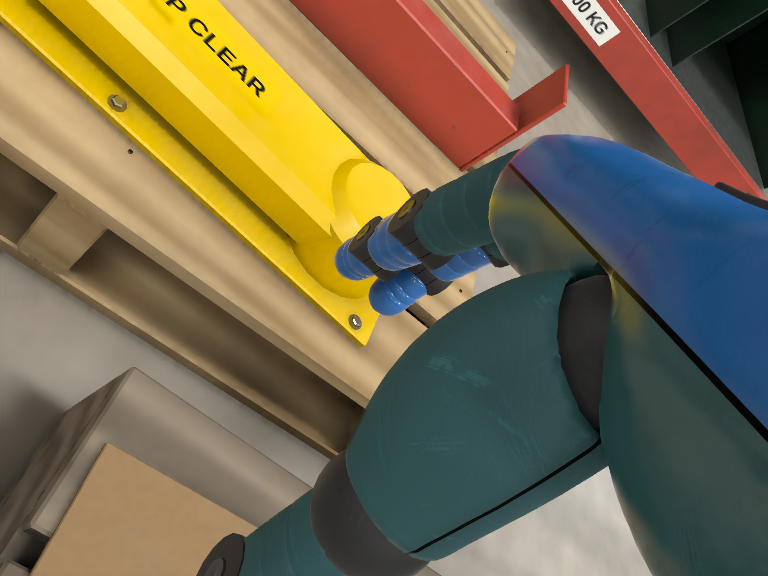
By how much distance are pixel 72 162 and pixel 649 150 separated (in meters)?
1.660

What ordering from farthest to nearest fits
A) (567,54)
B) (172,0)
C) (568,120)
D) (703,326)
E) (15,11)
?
1. (567,54)
2. (568,120)
3. (172,0)
4. (15,11)
5. (703,326)

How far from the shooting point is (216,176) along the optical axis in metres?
0.520

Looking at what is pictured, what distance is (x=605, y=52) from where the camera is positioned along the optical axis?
1.416 m

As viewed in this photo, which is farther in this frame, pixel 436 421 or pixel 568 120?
pixel 568 120

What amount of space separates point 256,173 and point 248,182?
0.042ft

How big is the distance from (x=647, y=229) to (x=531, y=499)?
39mm

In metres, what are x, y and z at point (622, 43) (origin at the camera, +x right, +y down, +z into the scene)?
(0.503, -0.515, 1.395)

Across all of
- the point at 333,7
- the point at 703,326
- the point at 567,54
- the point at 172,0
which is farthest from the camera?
the point at 567,54

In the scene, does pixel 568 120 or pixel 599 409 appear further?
pixel 568 120

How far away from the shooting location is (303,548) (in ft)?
0.347

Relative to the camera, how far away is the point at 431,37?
68.3cm

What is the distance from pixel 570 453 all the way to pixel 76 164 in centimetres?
44.5

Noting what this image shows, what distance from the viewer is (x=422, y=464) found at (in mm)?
91

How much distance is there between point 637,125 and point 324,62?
1357 mm

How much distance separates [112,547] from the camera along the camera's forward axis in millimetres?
371

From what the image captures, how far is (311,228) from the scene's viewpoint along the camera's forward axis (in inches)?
20.62

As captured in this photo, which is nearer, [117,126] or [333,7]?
[117,126]

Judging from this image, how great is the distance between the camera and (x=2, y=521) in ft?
1.330

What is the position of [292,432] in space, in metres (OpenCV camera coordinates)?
(-0.088, 0.138, 0.633)

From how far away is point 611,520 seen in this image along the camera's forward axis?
38.38 inches

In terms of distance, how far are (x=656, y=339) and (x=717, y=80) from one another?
6.692 ft

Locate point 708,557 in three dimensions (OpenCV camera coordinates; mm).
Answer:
(30, 25, 62)
